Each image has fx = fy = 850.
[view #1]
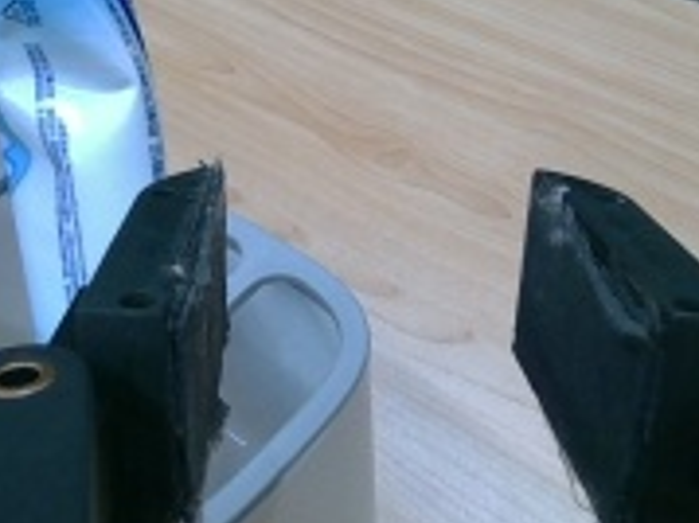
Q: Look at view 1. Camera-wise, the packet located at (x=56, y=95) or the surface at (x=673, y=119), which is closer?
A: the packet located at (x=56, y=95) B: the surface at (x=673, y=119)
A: A
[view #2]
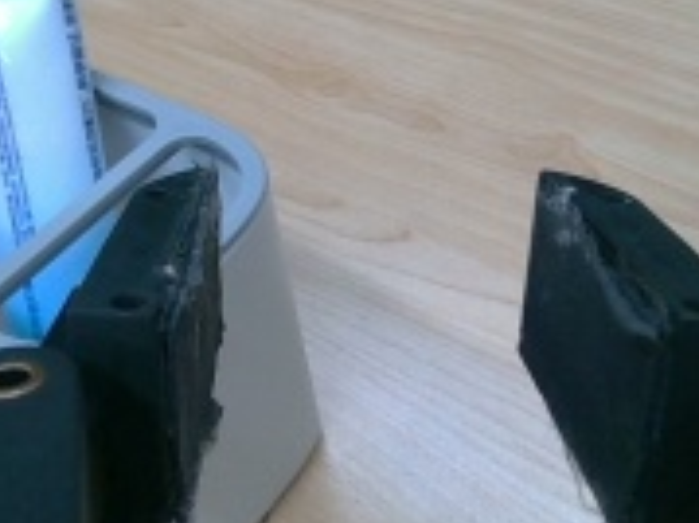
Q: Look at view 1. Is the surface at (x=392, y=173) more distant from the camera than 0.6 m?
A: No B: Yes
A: A
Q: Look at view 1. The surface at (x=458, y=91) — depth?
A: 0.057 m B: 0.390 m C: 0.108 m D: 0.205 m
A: B
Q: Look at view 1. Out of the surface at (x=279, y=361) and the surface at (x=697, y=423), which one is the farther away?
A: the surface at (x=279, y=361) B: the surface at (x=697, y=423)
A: A
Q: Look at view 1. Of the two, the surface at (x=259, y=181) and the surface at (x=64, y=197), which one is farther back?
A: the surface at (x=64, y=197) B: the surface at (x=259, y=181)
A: B
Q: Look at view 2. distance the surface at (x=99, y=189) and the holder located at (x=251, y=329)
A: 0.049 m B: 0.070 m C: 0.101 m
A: A
